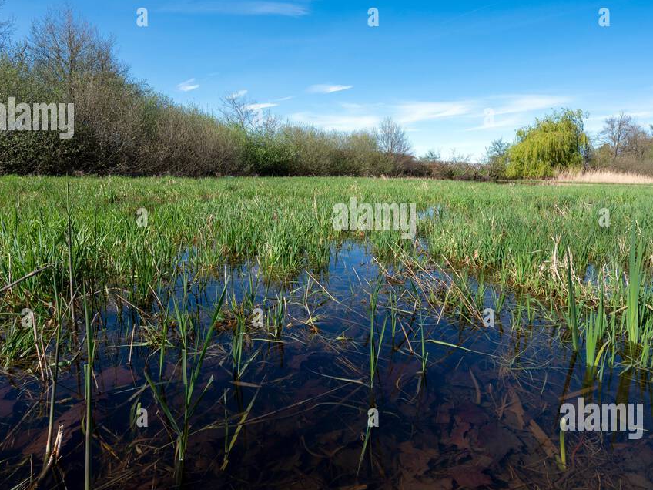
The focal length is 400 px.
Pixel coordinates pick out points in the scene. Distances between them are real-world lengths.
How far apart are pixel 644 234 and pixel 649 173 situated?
1423 inches

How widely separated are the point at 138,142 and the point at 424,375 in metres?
23.4

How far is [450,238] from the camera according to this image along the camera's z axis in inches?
196

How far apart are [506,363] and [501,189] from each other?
13637 millimetres

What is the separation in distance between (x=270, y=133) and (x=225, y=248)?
29.1 m

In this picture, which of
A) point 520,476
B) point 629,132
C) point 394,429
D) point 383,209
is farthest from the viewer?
point 629,132

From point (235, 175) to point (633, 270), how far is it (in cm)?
2837

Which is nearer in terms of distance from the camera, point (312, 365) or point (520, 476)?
point (520, 476)

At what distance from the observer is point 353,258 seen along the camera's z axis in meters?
4.98

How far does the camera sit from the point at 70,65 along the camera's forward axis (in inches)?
940

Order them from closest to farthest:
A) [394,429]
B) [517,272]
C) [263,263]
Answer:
[394,429], [517,272], [263,263]

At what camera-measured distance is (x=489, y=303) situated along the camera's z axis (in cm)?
323

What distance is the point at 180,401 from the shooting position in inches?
74.8

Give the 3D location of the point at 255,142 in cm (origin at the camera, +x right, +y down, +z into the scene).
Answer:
(-517, -774, 3137)

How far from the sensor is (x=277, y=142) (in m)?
32.0

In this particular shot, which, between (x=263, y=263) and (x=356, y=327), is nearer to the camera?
(x=356, y=327)

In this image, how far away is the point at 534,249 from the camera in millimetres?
3961

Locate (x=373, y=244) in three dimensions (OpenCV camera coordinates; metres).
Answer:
(0.67, 0.00, 5.39)

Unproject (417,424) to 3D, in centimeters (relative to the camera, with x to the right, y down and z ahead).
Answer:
(40, 78, 166)

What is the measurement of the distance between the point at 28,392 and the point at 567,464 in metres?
2.33

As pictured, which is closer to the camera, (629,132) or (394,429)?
(394,429)

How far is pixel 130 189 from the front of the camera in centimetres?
1042

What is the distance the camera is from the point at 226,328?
111 inches
